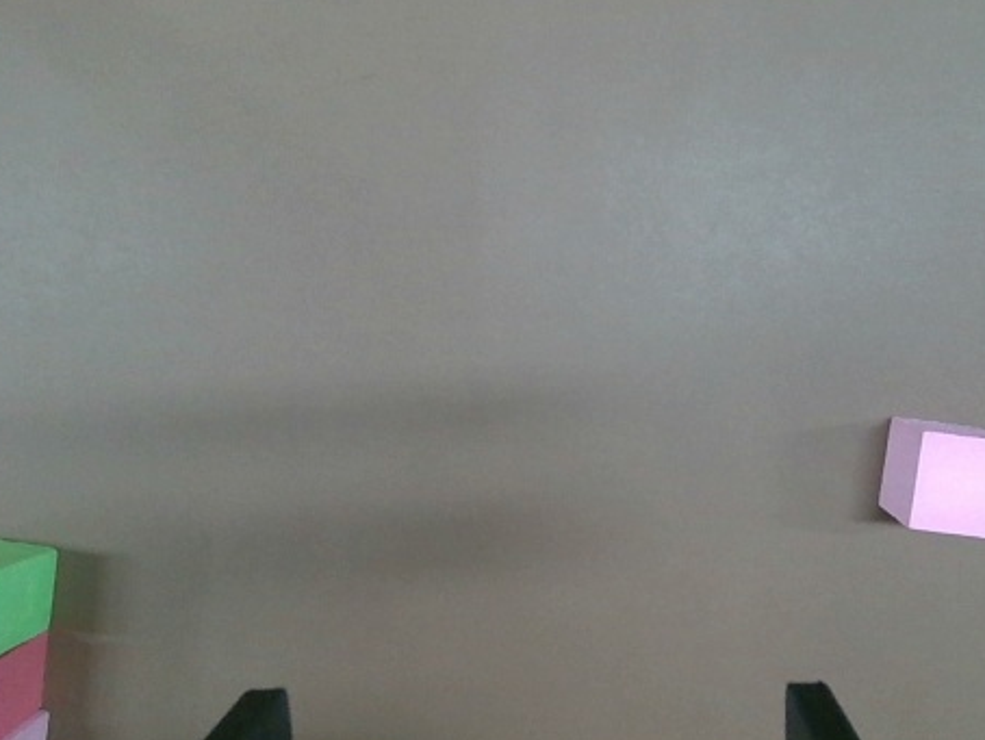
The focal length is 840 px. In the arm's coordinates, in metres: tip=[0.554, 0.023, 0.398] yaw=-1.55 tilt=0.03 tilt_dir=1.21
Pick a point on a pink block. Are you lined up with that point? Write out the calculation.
Pink block: pixel (947, 474)
Spot straight below the gripper: (590, 415)
Gap right in the picture ≈ 0.216 m
Gap up in the picture ≈ -0.031 m
Picture right, in the arm's axes = (cos(yaw), sin(yaw)) = (cos(-1.55), sin(-1.55)) = (0.021, -1.000)
Picture up, in the arm's axes = (-sin(yaw), cos(yaw)) = (1.000, 0.021)
Move = gap right × picture right + gap up × picture up = 0.216 × (0.021, -1.000) + (-0.031) × (1.000, 0.021) = (-0.026, -0.217) m
Goal = tip + move = (0.554, 0.023) + (-0.026, -0.217) = (0.528, -0.194) m
Length of the move = √((-0.026)² + (-0.217)²) = 0.219 m
Lined up (within 0.02 m)? 0.219 ≥ 0.02, so no
